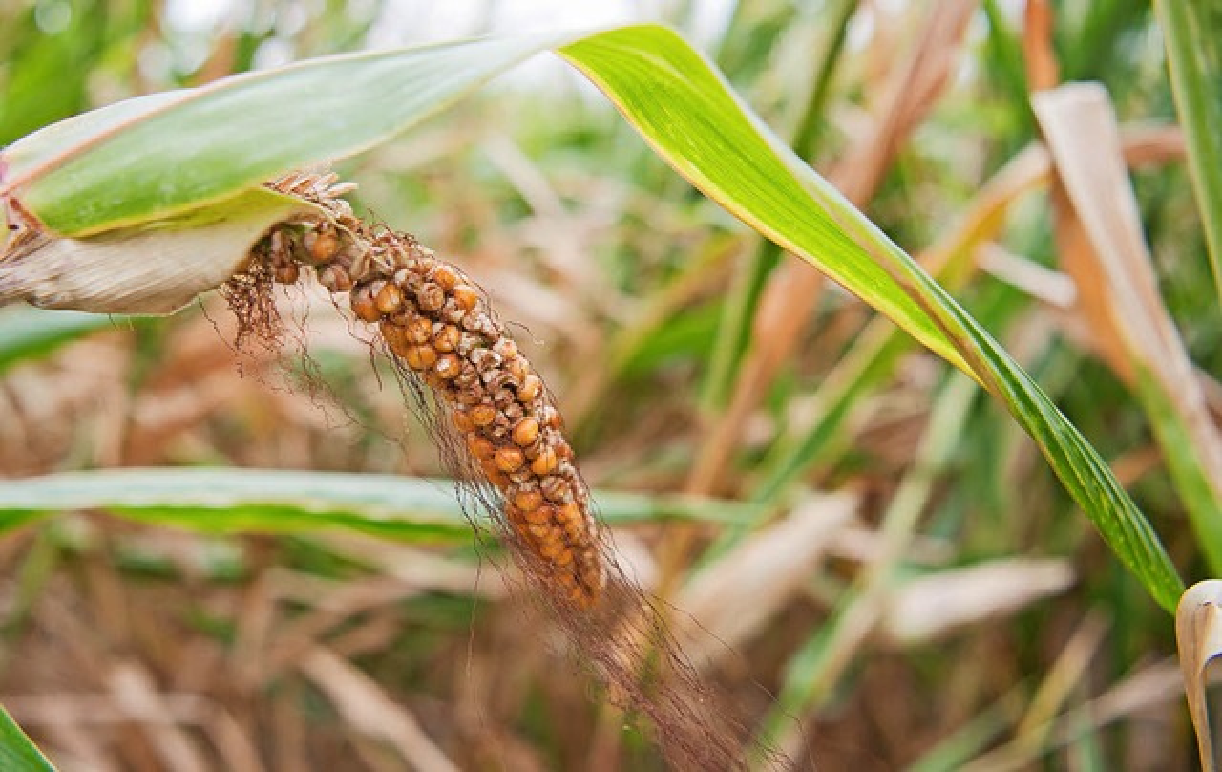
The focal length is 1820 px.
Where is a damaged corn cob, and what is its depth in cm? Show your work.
Position in the image: (455, 371)
Edges: (298, 176), (604, 581)
Size in the image = sqrt((604 - 298)^2 + (581 - 176)^2) = 508 px
Actual size: about 13.1 cm
Depth = focal length * actual size / size in the image = 1820 * 13.1 / 508 = 46.9 cm
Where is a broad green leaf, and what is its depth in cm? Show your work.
Position in the image: (848, 257)
Edges: (608, 33), (1180, 583)
Size in the image = sqrt((1180 - 608)^2 + (583 - 33)^2) = 794 px
Actual size: about 20.7 cm
Depth = focal length * actual size / size in the image = 1820 * 20.7 / 794 = 47.4 cm
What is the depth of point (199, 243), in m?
0.448
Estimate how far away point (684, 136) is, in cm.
47.8
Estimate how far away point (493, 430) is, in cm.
47.4
